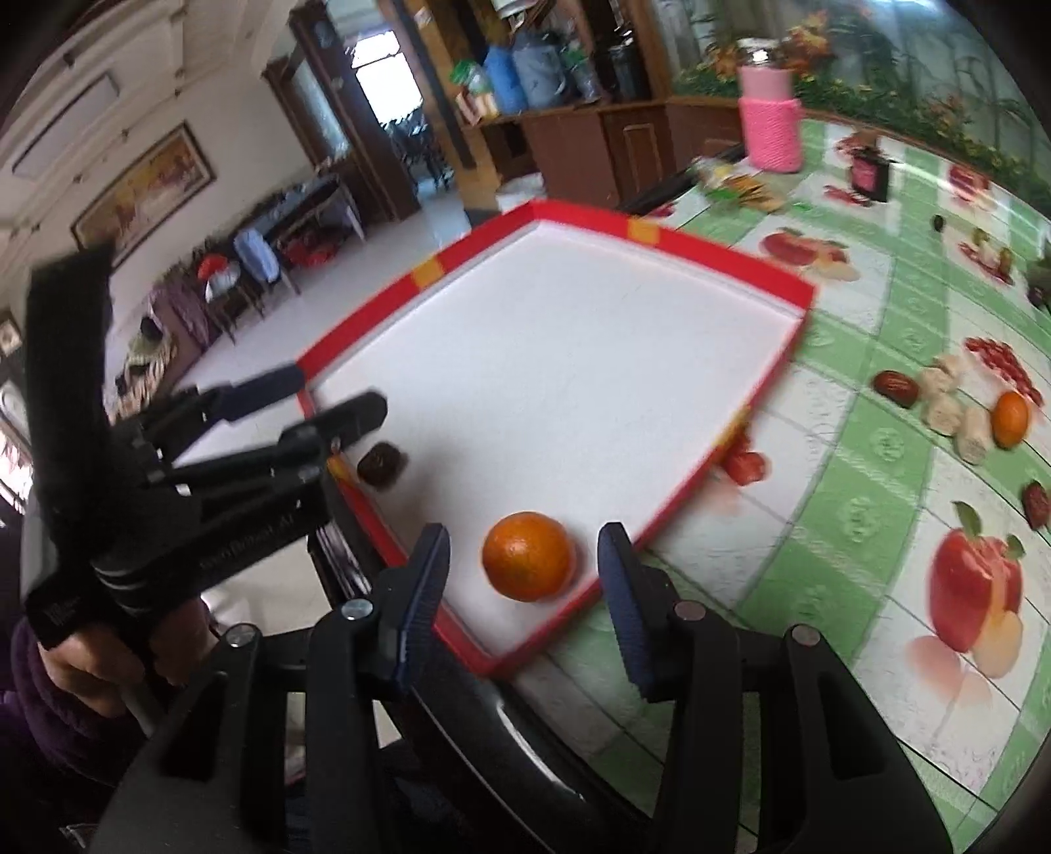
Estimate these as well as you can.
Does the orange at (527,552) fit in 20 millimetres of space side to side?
Nope
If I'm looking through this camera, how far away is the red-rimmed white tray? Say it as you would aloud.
Two hundred twenty-seven millimetres
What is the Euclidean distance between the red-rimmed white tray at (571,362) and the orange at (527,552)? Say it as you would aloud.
One hundred twenty-three millimetres
